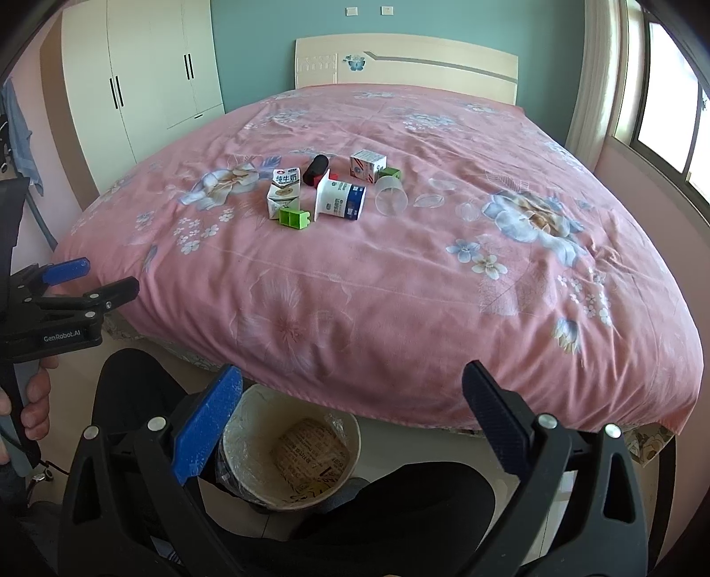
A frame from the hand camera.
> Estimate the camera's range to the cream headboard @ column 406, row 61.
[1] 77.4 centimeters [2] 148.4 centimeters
2
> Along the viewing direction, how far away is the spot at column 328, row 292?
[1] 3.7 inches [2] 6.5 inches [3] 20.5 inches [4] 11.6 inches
4
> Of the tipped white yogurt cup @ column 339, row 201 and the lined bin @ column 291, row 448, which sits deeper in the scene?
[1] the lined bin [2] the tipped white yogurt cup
1
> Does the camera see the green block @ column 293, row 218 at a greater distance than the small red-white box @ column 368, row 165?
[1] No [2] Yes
1
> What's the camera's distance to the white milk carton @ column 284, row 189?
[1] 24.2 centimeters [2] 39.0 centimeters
2
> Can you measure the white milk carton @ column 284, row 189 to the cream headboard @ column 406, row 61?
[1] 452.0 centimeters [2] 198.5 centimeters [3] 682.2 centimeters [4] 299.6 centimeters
2
